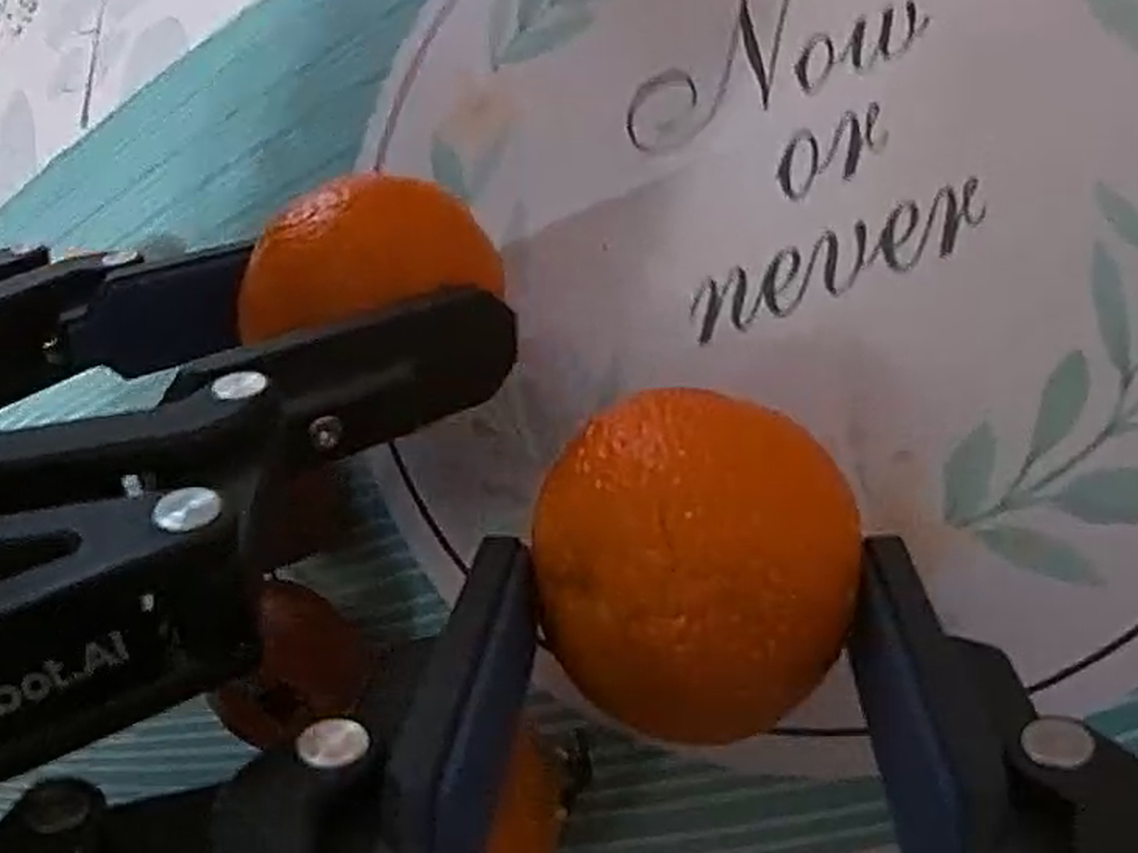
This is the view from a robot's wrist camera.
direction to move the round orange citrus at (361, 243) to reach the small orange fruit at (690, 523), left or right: right
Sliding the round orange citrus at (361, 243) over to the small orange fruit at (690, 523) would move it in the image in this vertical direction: down.
